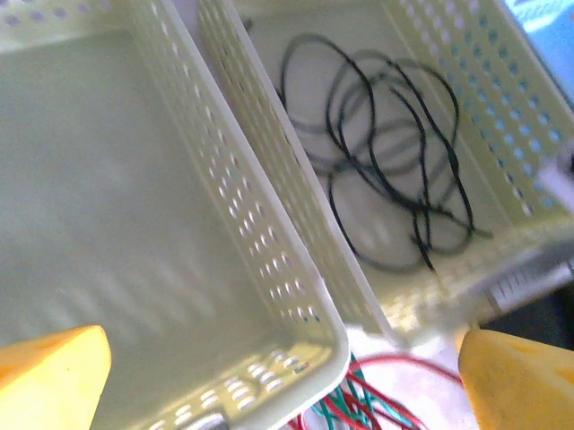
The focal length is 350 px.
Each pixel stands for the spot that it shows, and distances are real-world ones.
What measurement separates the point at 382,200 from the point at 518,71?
5.33 inches

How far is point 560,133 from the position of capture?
24.8 centimetres

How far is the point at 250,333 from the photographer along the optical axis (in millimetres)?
230

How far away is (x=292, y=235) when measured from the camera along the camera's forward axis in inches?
6.79

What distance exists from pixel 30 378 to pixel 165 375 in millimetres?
159

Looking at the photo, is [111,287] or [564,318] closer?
[564,318]

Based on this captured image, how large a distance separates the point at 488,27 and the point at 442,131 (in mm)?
85

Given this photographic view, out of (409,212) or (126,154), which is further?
(409,212)

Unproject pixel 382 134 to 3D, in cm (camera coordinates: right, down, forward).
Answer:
(8.7, -7.1, 30.1)

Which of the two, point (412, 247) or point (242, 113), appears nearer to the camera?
point (242, 113)

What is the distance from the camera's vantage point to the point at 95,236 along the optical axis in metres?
0.22

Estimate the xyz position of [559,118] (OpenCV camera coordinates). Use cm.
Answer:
(19.6, -7.0, 24.6)

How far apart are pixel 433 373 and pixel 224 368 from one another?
152 mm

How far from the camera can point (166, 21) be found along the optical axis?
7.67 inches

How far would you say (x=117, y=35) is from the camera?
0.26m

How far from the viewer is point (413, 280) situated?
26.9cm

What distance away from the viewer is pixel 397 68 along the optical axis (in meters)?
0.32

